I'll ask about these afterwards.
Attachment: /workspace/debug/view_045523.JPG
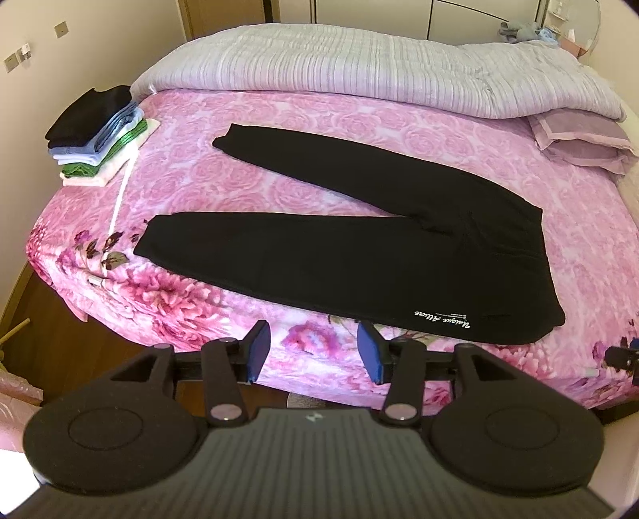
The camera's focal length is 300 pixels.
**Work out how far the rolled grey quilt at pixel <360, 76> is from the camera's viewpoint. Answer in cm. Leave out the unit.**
82.5

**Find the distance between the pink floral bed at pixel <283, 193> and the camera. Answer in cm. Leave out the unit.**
64.9

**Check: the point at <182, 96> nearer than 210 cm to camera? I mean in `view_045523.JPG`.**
Yes

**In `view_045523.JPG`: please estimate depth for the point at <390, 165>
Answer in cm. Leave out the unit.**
69.6

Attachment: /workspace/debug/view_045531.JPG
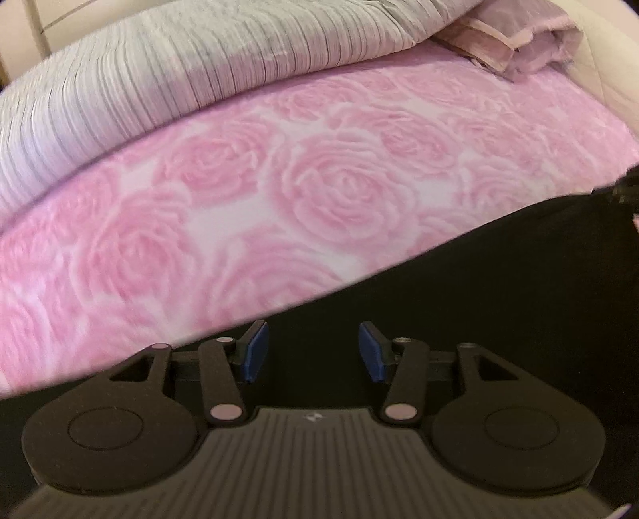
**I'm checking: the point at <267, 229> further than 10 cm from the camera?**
Yes

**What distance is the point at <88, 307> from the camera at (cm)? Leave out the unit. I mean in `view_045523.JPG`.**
65.2

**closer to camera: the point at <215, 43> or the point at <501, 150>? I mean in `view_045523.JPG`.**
point at <501, 150>

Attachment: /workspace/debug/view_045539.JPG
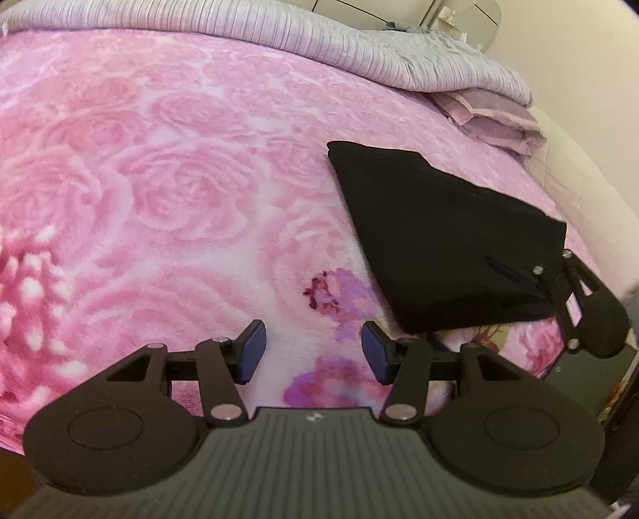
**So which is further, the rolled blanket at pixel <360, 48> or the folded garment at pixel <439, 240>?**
rolled blanket

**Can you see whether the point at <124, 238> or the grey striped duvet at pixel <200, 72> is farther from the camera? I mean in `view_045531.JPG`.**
grey striped duvet at pixel <200, 72>

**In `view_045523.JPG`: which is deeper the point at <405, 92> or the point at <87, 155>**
point at <405, 92>

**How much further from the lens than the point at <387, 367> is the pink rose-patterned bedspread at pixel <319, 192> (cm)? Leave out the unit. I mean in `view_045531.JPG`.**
15.8

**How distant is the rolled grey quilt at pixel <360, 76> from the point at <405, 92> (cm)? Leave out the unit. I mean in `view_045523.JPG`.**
15.8

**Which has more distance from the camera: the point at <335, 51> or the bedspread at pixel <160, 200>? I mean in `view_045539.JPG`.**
point at <335, 51>

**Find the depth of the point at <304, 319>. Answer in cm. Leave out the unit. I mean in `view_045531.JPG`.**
19.4

